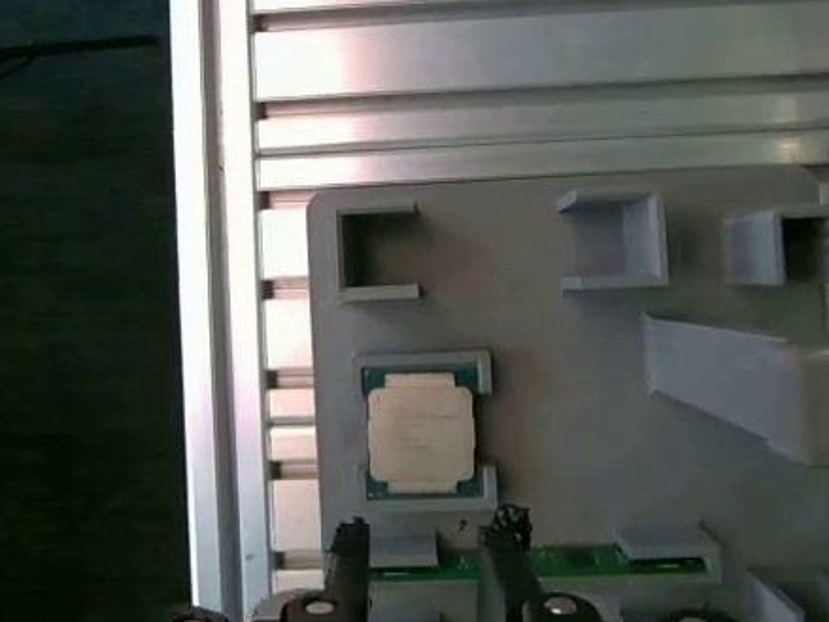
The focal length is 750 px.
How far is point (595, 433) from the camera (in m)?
0.317
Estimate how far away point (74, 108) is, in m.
1.203
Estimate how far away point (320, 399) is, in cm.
32.4
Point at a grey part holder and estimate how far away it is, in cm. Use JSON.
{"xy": [824, 403], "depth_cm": 17.7}
